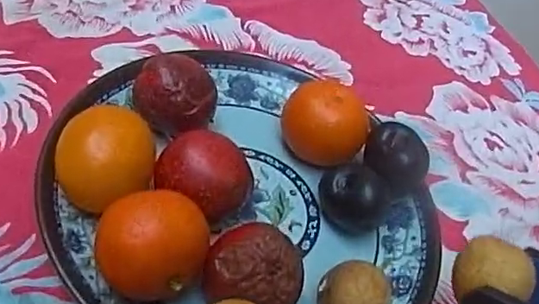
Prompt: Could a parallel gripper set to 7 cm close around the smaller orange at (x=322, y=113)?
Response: yes

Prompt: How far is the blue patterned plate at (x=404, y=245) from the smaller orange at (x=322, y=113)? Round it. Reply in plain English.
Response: Approximately 6 cm.

